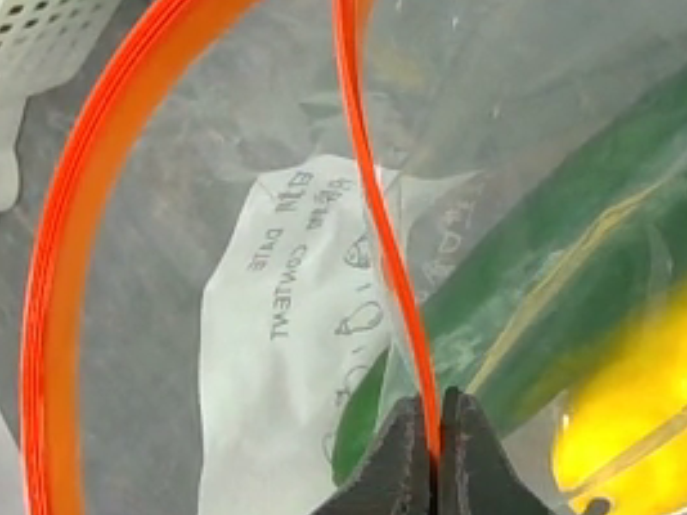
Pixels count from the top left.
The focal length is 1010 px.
point 605,47 depth (from camera) ... 32.4 centimeters
point 680,457 depth (from camera) ... 23.6 centimeters
point 394,1 depth (from camera) ... 38.4 centimeters
point 503,135 depth (from camera) ... 36.0 centimeters
point 6,364 depth (from camera) ... 71.6 centimeters
point 240,78 depth (from camera) ... 46.2 centimeters
